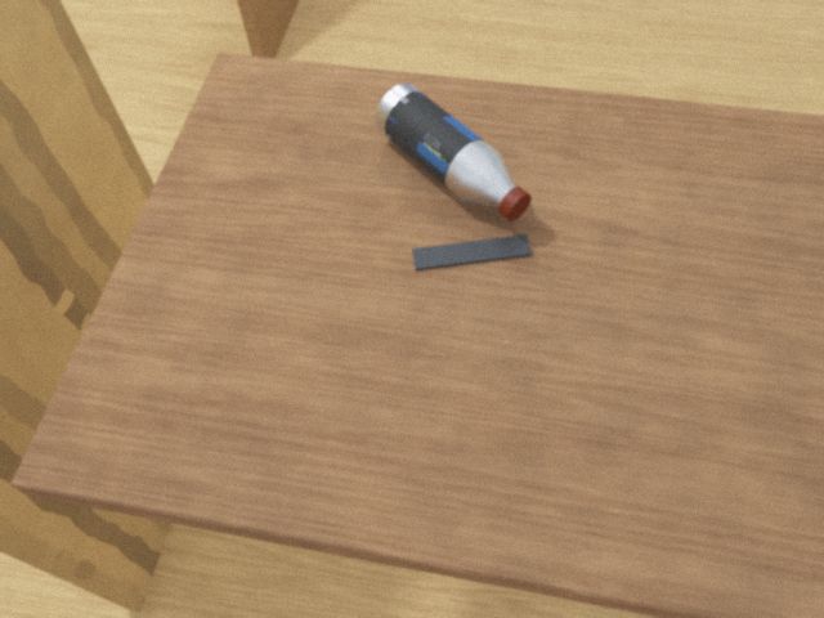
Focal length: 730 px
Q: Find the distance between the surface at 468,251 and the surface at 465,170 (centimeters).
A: 7.4
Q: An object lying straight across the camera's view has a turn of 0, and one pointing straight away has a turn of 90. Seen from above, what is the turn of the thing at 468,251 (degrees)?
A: 7
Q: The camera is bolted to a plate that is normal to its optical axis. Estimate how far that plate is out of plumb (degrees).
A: 59
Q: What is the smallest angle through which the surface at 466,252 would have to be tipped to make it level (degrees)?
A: 0
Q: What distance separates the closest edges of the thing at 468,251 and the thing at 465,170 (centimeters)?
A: 1.4
